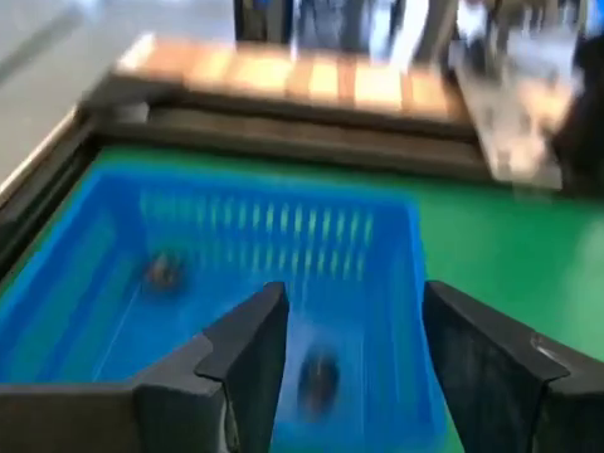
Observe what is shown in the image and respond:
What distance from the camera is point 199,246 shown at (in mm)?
226

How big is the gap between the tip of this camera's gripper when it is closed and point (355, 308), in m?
0.11

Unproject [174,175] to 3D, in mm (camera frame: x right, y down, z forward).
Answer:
(-62, -25, 202)

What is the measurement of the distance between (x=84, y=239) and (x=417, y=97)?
283 mm

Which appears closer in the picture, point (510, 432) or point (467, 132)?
point (510, 432)

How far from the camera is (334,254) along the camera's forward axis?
0.22 metres

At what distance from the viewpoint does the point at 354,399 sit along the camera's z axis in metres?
0.18

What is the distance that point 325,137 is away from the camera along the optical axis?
29.4 cm

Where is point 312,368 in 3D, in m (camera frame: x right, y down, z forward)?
(0.005, 0.066, 0.188)

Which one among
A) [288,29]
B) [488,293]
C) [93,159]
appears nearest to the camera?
[488,293]

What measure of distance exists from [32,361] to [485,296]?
0.21m

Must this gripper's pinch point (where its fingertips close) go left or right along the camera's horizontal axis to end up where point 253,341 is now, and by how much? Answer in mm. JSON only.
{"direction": "left", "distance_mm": 23}

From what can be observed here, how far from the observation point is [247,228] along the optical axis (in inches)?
8.66

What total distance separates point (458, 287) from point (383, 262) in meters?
0.05

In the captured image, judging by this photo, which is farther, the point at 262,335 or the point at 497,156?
the point at 497,156

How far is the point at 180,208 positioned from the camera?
0.705 ft

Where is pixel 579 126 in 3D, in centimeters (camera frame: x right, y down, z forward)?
(19.5, -7.0, 27.7)

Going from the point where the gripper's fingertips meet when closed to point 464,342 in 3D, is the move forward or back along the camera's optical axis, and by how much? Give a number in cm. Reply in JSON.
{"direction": "back", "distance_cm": 2.9}

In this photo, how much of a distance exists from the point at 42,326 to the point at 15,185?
11.9 centimetres

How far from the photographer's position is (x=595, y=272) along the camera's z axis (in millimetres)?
240

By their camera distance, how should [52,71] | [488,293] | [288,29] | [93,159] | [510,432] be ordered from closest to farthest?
[510,432] → [488,293] → [93,159] → [288,29] → [52,71]

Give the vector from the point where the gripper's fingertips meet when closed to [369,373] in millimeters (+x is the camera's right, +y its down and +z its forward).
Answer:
(17, 48, 78)

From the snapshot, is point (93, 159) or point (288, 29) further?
point (288, 29)

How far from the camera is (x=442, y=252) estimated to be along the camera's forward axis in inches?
9.60

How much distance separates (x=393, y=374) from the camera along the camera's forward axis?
0.16 metres

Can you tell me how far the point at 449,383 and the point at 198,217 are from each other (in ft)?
0.53

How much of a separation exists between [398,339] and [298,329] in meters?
0.05
